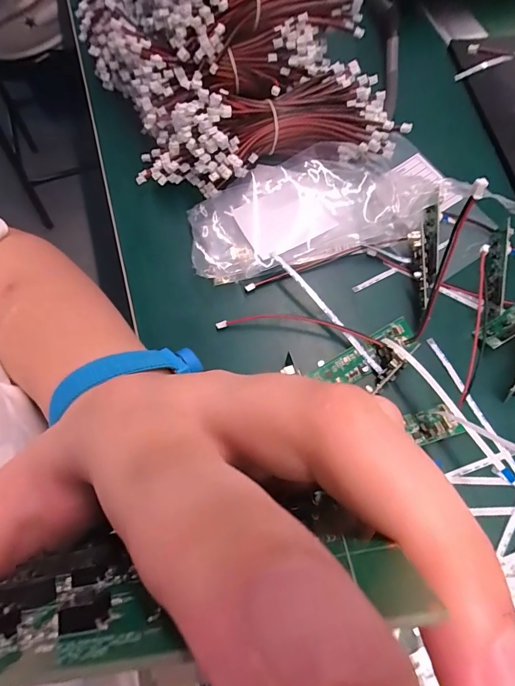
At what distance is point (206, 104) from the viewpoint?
0.298 m

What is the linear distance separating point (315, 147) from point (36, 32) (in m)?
0.777

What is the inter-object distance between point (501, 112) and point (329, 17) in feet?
0.559

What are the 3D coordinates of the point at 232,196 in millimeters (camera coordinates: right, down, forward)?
(-19, -115, 317)

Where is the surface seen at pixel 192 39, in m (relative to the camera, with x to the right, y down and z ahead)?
(-0.047, -0.220, 0.293)

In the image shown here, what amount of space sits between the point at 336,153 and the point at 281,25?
103 mm

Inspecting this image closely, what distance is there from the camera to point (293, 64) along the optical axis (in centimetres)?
31.4

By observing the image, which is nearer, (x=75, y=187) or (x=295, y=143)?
(x=295, y=143)

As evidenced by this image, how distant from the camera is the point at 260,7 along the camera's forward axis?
31.0 centimetres

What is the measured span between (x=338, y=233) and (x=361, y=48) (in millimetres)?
184

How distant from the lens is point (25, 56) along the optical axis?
0.794 m

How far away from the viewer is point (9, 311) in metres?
0.212

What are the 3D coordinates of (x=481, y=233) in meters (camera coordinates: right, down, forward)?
(0.168, -0.082, 0.303)

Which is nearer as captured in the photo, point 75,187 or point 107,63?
point 107,63

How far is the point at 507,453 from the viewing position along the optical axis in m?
0.257

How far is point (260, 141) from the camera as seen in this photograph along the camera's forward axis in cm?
31.6

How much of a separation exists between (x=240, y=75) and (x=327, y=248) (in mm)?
163

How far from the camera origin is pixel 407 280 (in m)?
0.310

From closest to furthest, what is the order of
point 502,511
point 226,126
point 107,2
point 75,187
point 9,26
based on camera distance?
point 502,511
point 226,126
point 107,2
point 9,26
point 75,187

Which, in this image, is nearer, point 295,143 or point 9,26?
point 295,143

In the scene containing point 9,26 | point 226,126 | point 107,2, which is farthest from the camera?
point 9,26

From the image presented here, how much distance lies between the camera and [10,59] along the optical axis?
0.798 metres

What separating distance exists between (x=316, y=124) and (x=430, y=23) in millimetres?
199
